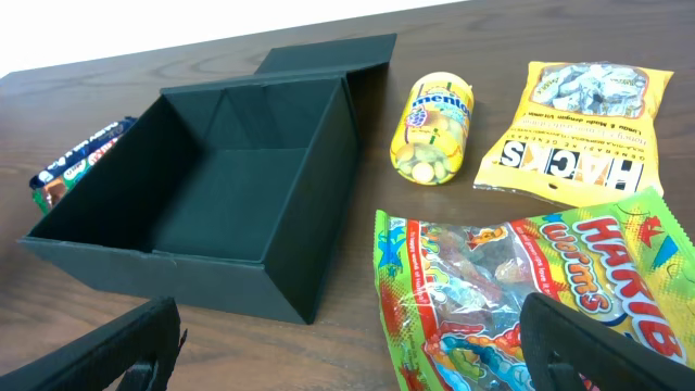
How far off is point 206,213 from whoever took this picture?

Approx. 0.334 m.

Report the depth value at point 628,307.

Approx. 0.179 m.

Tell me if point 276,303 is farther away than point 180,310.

No.

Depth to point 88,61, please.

Approx. 0.746 m.

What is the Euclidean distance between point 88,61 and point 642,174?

Approx. 0.945 m.

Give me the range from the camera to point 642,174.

Approx. 0.234 m.

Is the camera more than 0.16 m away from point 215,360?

Yes.

